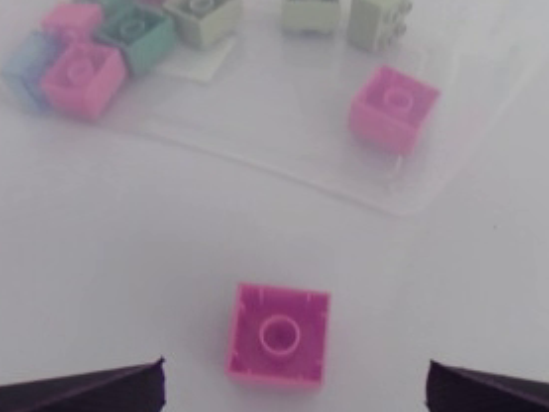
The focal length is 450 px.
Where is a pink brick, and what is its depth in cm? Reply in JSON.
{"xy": [282, 313], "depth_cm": 15.0}
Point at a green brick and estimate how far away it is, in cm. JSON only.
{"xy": [153, 34], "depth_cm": 20.2}
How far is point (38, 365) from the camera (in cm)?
15.3
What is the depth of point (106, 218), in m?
0.181
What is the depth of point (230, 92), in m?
0.214
